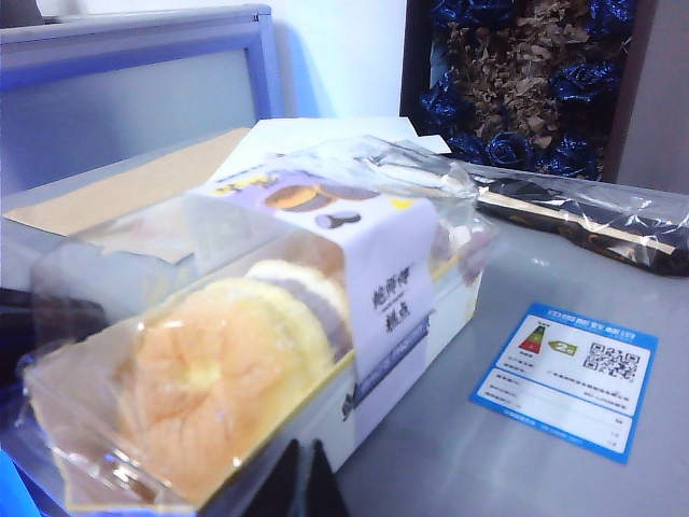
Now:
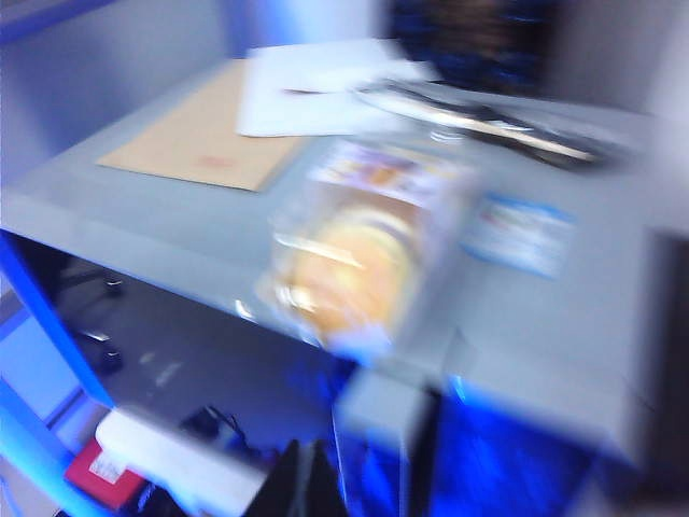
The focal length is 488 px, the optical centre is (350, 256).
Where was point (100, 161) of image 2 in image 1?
[9, 214]
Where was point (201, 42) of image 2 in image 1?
[224, 124]
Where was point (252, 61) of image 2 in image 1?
[252, 131]
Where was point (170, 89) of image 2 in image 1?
[148, 151]
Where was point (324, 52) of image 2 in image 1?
[337, 126]
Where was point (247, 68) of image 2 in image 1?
[243, 136]
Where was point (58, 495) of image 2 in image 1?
out of view
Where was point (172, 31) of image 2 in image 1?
[191, 108]
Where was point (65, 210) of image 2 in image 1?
out of view
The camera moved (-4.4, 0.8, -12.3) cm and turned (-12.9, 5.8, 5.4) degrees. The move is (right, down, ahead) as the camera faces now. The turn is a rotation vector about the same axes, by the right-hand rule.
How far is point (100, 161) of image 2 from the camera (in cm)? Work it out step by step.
In image 1: (9, 214)
Lens distortion: small
With the camera's turn undone = (9, 214) rotated by (12.9, -5.8, -5.4) degrees = (-95, 130)
Disparity in x = -95 − 100 = -195 px
Pixels from centre = -95 − 350 = -445 px
Depth = (focal length × move right − pixels from centre × move ahead) / disparity = (488 × (-4.4) − (-445) × (-12.3)) / (-195) = (-2147.2 − 5473.5) / (-195) = -7620.7 / (-195) = 39.1 cm
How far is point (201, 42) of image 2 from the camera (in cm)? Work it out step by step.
In image 1: (224, 124)
Lens distortion: small
With the camera's turn undone = (224, 124) rotated by (12.9, -5.8, -5.4) degrees = (136, 6)
Disparity in x = 136 − 201 = -65 px
Pixels from centre = 136 − 350 = -214 px
Depth = (focal length × move right − pixels from centre × move ahead) / disparity = (488 × (-4.4) − (-214) × (-12.3)) / (-65) = (-2147.2 − 2632.2) / (-65) = -4779.4 / (-65) = 73.5 cm
